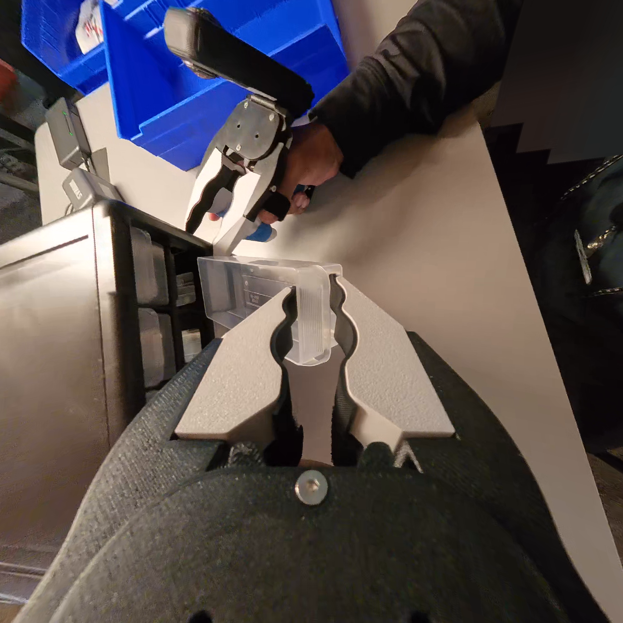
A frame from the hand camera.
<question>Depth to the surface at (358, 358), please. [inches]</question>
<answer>3.3 inches.</answer>
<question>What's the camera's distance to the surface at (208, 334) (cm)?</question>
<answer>26.2 centimetres.</answer>
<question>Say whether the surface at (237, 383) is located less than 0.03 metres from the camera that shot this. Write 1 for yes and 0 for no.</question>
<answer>0</answer>
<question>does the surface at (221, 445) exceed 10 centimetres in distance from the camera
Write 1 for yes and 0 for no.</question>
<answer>0</answer>
